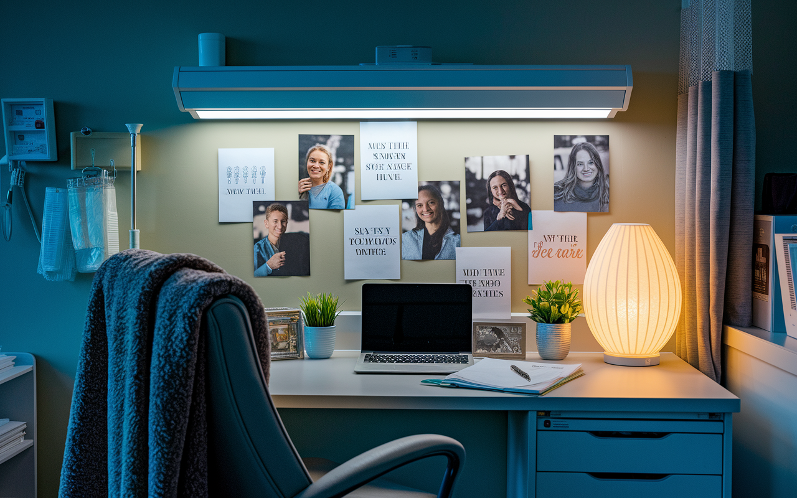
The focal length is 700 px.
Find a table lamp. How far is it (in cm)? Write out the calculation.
Location: (631, 295)
Endpoints: (629, 223), (632, 365)
Apparent size = √((632 − 629)² + (365 − 223)²) = 142 px
Actual size ≈ 37.2 cm
Distance from the camera = focal length × actual size ÷ apparent size = 700 × 37.2 ÷ 142 = 183.4 cm
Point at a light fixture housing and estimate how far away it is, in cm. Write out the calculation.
Location: (401, 93)
Endpoints: (175, 93), (628, 93)
Apparent size = 628 − 175 = 453 px
Actual size ≈ 118.6 cm
Distance from the camera = focal length × actual size ÷ apparent size = 700 × 118.6 ÷ 453 = 183.3 cm
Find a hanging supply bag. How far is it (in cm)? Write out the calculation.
Location: (93, 218)
Endpoints: (93, 167), (93, 271)
Apparent size = 271 − 167 = 104 px
Actual size ≈ 29.8 cm
Distance from the camera = focal length × actual size ÷ apparent size = 700 × 29.8 ÷ 104 = 200.6 cm
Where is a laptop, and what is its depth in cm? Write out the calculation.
Location: (416, 329)
Endpoints: (362, 333), (470, 323)
Apparent size = √((470 − 362)² + (333 − 323)²) = 108 px
Actual size ≈ 30.3 cm
Distance from the camera = focal length × actual size ÷ apparent size = 700 × 30.3 ÷ 108 = 196.4 cm
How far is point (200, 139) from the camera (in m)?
2.070
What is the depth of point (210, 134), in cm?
207.0
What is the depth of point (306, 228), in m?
2.080
